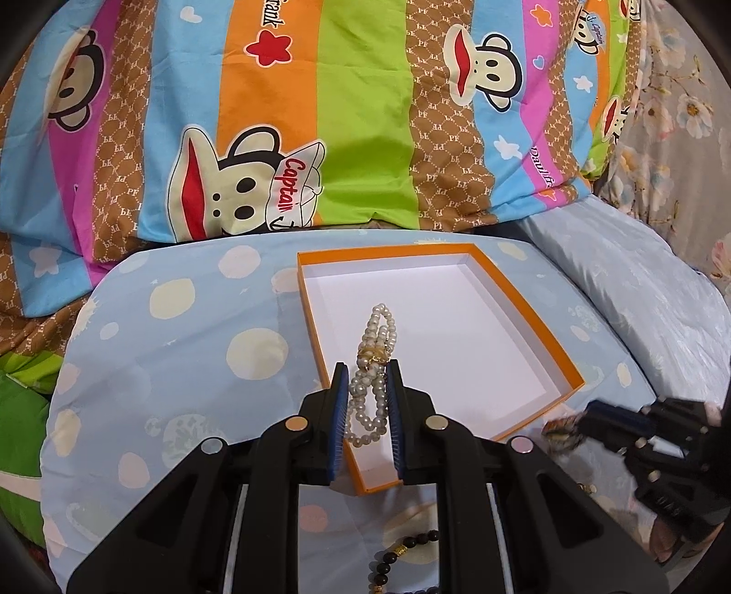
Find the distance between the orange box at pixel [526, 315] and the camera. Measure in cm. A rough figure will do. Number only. 25
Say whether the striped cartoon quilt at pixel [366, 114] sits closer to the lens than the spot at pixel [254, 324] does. Nope
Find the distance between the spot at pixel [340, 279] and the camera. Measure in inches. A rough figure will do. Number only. 11
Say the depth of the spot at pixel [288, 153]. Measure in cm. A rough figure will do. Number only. 32
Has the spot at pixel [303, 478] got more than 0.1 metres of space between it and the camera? Nope
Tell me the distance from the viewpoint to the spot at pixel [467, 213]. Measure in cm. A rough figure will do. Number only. 42
